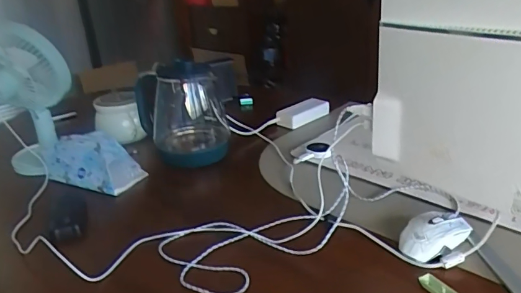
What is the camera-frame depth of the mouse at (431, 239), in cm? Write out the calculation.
Edge pixels: (399, 250), (463, 218)
Actual size parallel to the image plane ≈ 9.8 cm
Size in pixels = √((463 - 399)² + (250 - 218)²) = 72 px
Focal length ≈ 430 px
Depth = focal length · actual size / size in pixels = 430 · 9.8 / 72 = 58.5 cm
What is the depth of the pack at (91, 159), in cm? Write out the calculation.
Edge pixels: (52, 149), (148, 174)
Actual size parallel to the image plane ≈ 18.7 cm
Size in pixels = √((148 - 52)² + (174 - 149)²) = 99 px
Depth = focal length · actual size / size in pixels = 430 · 18.7 / 99 = 81.2 cm
